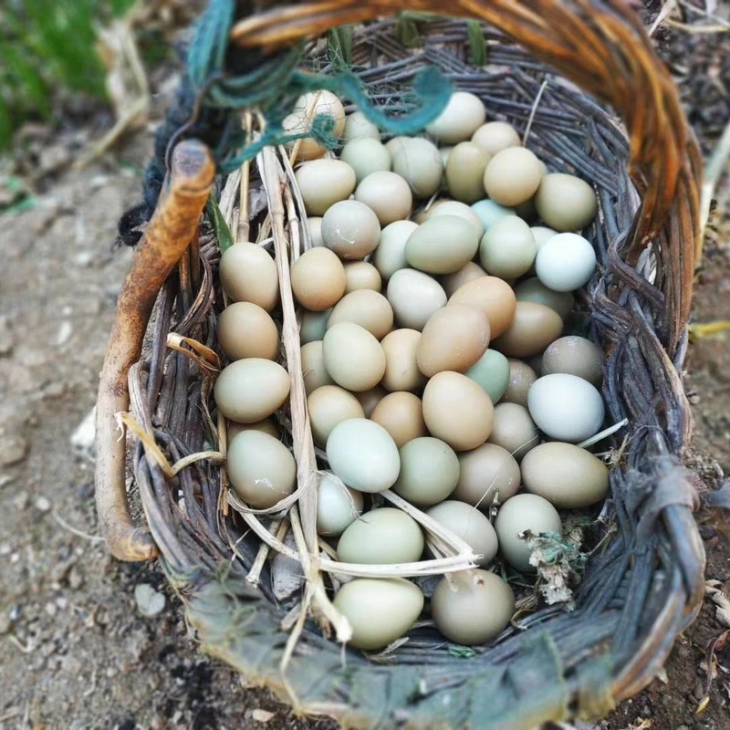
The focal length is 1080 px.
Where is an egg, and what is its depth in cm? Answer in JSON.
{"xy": [381, 605], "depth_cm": 53.4}
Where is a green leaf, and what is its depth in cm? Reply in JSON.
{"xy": [219, 224], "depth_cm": 62.4}
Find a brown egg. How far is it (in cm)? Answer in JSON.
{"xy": [457, 411], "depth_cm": 58.8}
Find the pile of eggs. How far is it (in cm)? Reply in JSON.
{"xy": [424, 360], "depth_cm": 61.1}
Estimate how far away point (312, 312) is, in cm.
66.0
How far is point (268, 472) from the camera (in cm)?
57.5
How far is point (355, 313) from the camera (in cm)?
62.9
